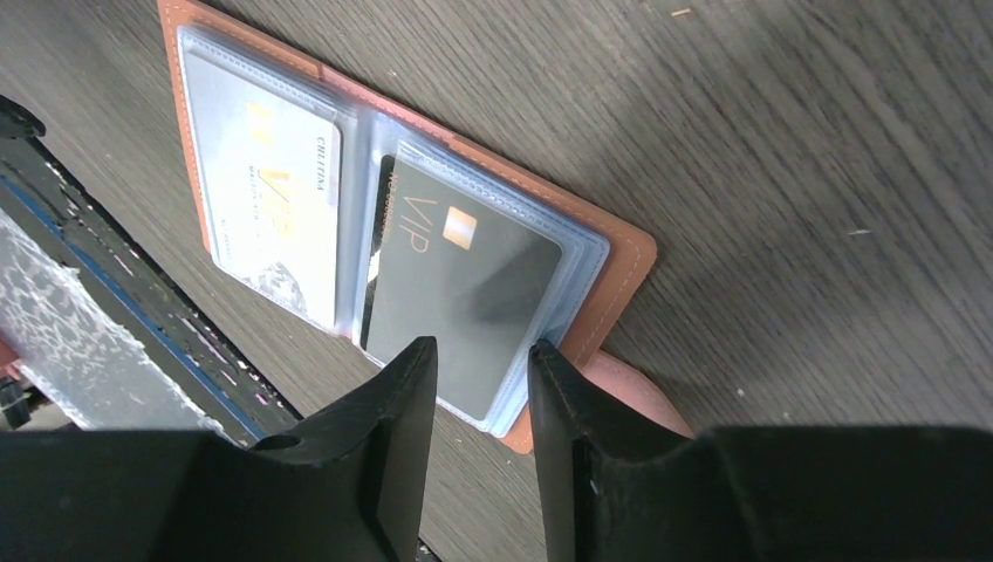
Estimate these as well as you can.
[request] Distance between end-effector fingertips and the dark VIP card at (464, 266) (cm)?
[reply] ~2.6 centimeters
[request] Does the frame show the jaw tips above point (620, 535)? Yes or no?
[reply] Yes
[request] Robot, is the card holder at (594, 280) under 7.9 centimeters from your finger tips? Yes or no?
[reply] Yes
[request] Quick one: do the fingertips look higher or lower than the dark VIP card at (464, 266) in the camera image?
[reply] Lower
